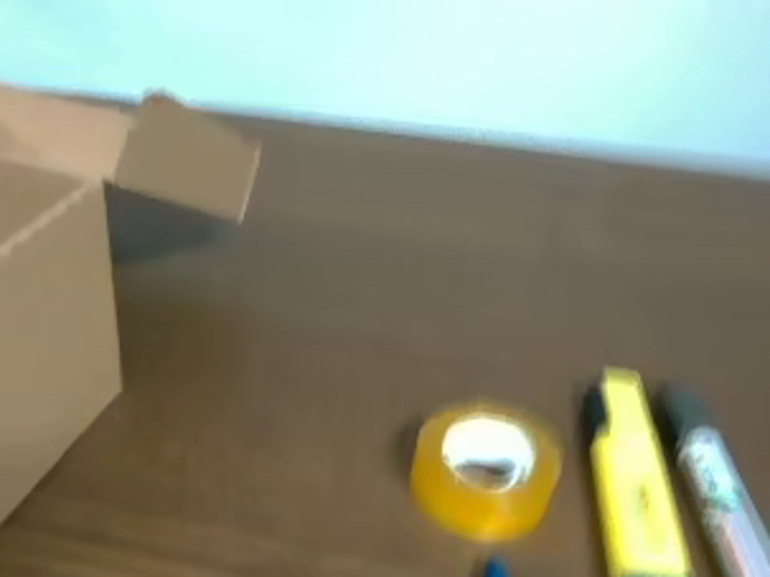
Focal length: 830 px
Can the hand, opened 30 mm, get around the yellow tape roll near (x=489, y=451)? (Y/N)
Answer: N
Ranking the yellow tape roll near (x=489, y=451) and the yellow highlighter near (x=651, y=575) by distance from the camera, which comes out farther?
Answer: The yellow tape roll
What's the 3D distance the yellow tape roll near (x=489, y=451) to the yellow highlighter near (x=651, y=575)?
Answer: 7.7 cm
